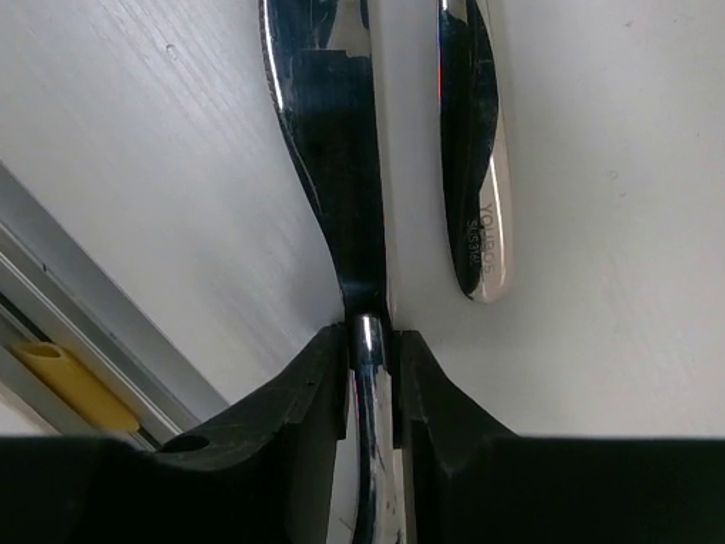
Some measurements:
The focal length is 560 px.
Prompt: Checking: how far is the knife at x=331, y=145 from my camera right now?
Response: That's 11.7 cm.

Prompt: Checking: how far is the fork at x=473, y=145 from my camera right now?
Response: That's 11.9 cm.

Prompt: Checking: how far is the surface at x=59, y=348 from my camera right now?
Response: That's 17.1 cm.

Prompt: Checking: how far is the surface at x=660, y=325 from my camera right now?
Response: That's 14.1 cm.

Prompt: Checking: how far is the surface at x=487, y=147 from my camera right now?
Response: That's 12.0 cm.

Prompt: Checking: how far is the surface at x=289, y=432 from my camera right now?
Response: That's 8.1 cm.

